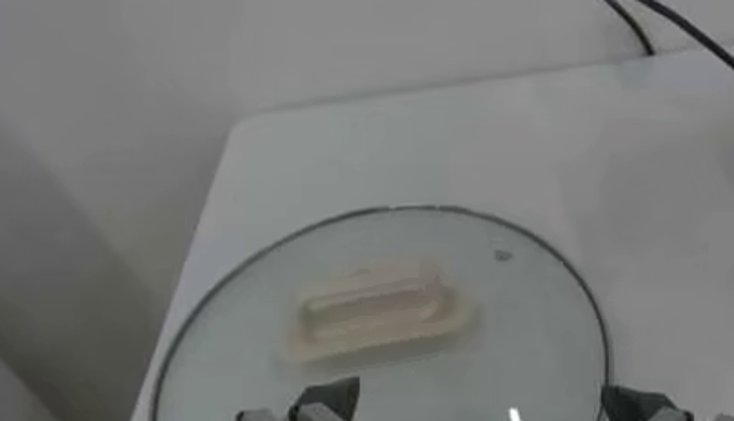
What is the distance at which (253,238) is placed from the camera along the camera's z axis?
491 mm

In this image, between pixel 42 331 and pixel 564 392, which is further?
pixel 42 331

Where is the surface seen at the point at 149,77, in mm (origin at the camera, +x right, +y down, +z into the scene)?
(-210, -129, 628)

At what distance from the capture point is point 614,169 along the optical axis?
47.9cm

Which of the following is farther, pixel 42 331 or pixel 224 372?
pixel 42 331

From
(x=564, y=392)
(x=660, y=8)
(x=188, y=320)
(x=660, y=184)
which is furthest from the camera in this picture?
(x=660, y=8)

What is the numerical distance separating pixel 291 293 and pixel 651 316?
241 mm

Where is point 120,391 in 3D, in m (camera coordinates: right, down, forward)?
(-0.350, 0.260, 0.895)

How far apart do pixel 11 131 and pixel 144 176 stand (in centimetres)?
12.6

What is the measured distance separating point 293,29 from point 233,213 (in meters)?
0.200

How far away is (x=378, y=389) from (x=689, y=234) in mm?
250

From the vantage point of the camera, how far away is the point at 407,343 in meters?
0.366

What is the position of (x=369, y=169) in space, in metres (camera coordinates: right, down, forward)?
(0.004, -0.036, 0.537)

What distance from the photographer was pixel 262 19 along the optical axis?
59.8cm

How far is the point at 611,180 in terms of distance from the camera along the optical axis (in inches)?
18.48

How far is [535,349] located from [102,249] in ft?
1.878

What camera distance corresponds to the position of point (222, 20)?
59.9 cm

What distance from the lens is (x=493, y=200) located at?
1.563ft

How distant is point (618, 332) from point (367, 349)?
0.157 m

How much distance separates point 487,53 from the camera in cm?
62.3

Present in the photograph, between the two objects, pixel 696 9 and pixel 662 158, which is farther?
pixel 696 9

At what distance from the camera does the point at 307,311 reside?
34.4 centimetres

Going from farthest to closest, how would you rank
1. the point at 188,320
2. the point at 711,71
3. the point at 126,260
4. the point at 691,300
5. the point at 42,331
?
the point at 42,331 → the point at 126,260 → the point at 711,71 → the point at 188,320 → the point at 691,300
